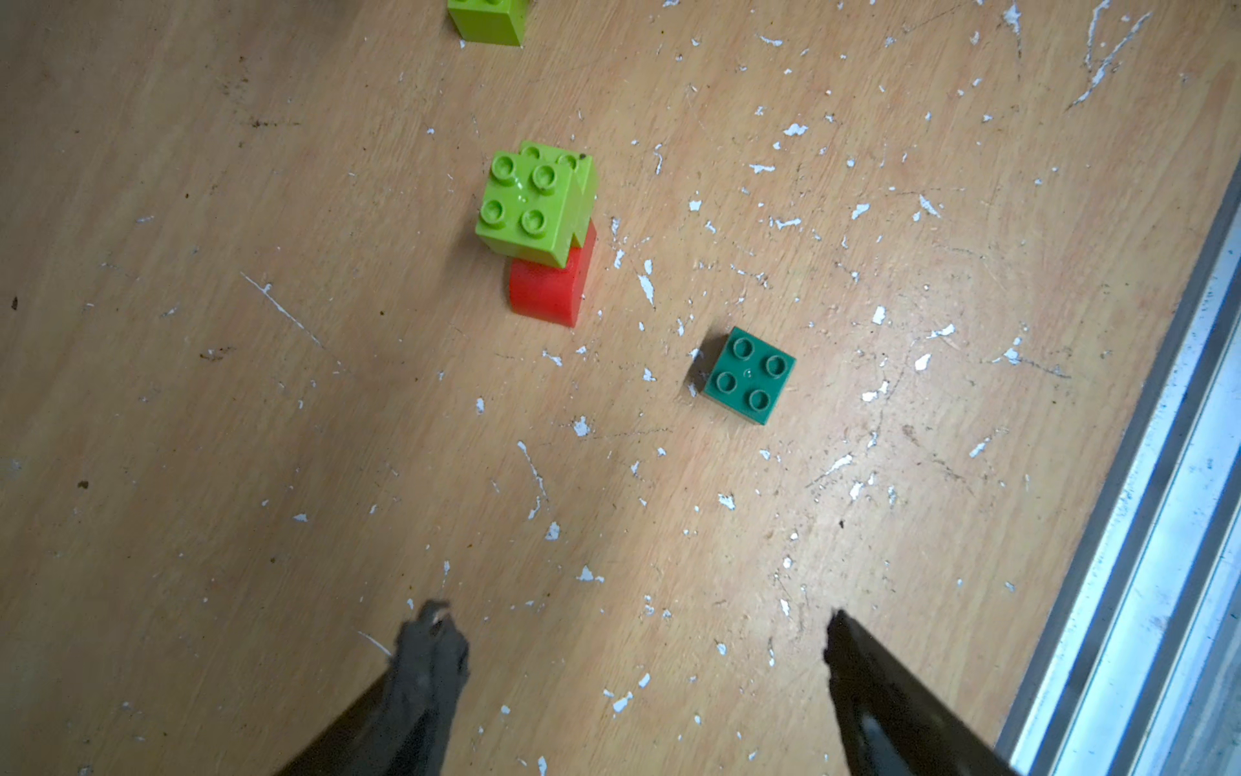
Exceeds 6 cm in width: the dark green brick at column 748, row 376?
no

Given the table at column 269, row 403 and the dark green brick at column 748, row 376, return the one farther from the camera. Answer in a sentence.
That's the table.

When you look at this picture and think about how far things are from the camera, which would you say is nearer, the red brick at column 547, row 288 or the lime green brick at column 530, row 201? Answer in a sentence.
The lime green brick is the nearer one.

Using depth, how far is the dark green brick at column 748, row 376 from the red brick at column 547, row 288? Round it. Tell me briefly.
About 10 cm apart.

